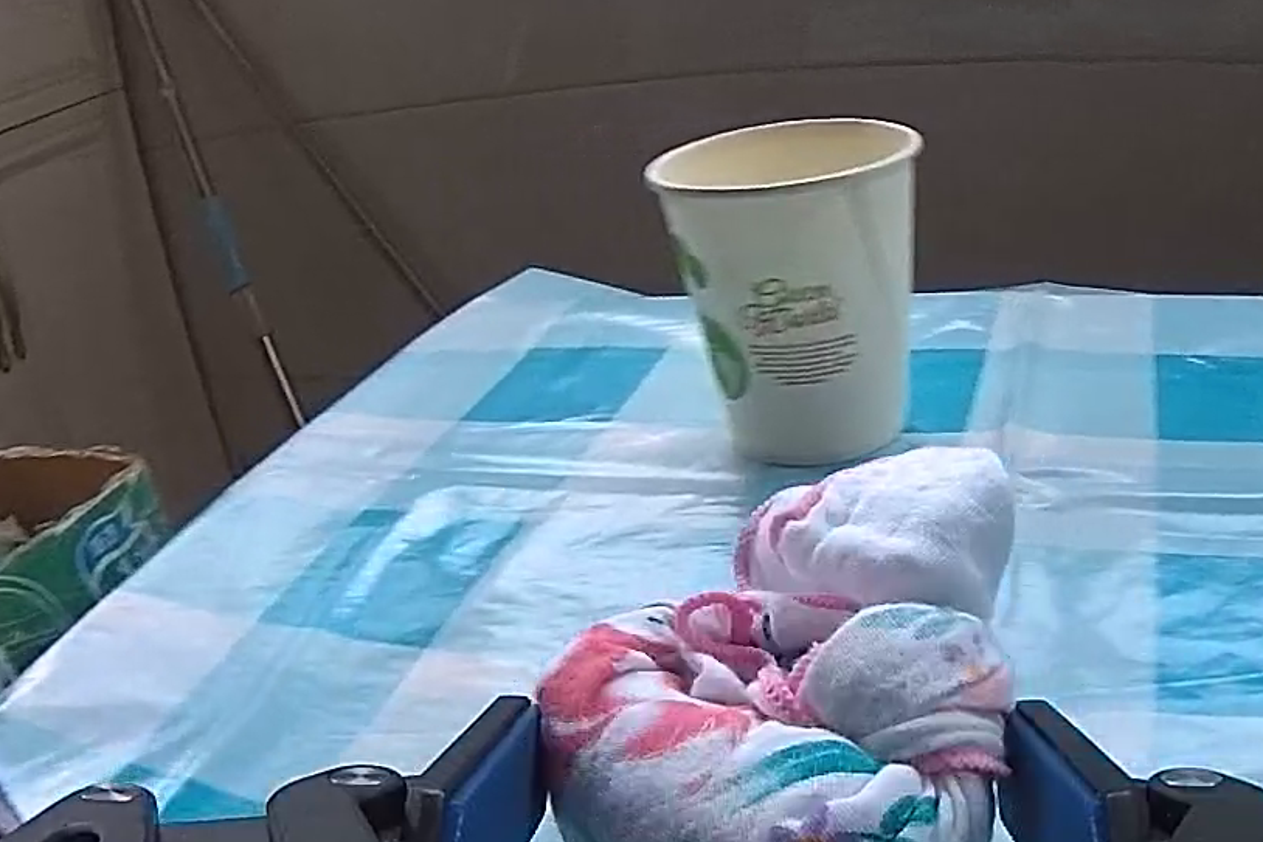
Verify: width of the white paper cup seen at (x=788, y=220) > 92 millimeters? Return a boolean.
false
How far does the camera sit from the white paper cup seen at (x=788, y=220)?
272 millimeters
How long is it, the white paper cup seen at (x=788, y=220)?
98 millimeters
